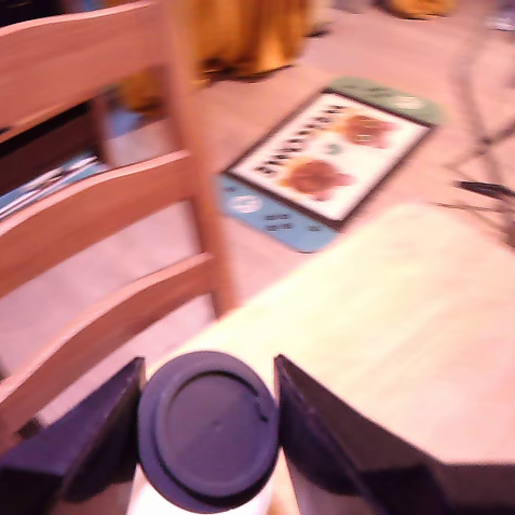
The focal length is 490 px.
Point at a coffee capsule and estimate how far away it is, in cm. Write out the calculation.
Location: (207, 428)
Opposite edges: (137, 432), (276, 432)
Span in the image = 276 - 137 = 139 px
Actual span ~ 3.2 cm
Distance = focal length * actual span / span in the image = 490 * 3.2 / 139 = 11.3 cm
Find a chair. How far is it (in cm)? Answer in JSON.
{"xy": [34, 248], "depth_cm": 42.0}
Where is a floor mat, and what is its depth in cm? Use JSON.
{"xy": [325, 151], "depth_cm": 158.0}
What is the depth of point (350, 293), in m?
0.354
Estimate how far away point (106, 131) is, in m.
1.306
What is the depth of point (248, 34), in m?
1.762
